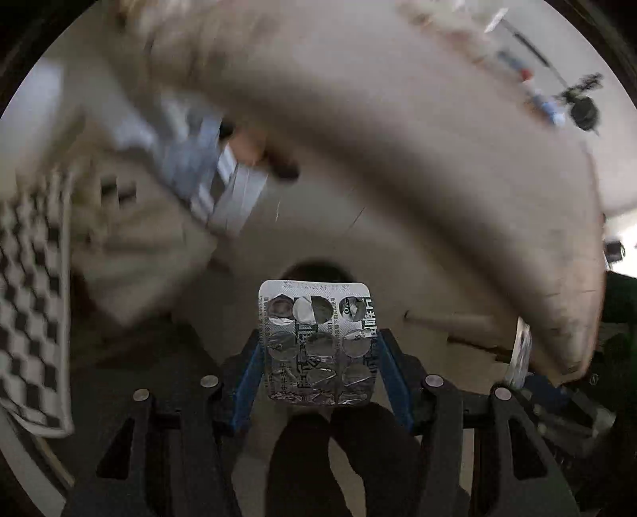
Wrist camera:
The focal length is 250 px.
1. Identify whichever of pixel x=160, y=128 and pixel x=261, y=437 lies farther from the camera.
Pixel x=261, y=437.
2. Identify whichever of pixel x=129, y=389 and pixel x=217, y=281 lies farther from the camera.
Pixel x=217, y=281.
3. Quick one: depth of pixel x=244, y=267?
853 mm.
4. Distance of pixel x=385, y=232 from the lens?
933 mm.
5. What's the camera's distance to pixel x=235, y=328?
824 mm.
